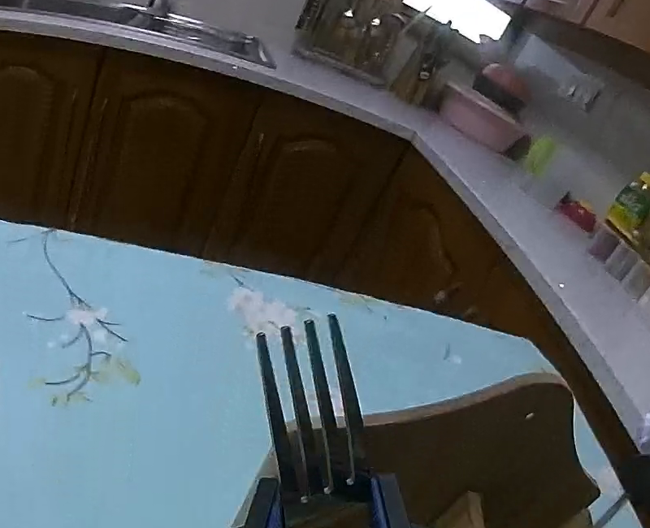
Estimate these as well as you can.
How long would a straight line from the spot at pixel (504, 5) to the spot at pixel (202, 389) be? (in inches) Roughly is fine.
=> Roughly 66 in in a straight line.
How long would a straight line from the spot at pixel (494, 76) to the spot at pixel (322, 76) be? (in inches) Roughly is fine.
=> Roughly 23 in in a straight line.
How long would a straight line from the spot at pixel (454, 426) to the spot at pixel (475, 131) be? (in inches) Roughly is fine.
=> Roughly 57 in in a straight line.
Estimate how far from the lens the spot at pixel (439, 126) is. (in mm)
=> Around 1392 mm.
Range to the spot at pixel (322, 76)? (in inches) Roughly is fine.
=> It's roughly 50 in from the lens.
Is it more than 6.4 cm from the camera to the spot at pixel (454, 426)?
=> yes
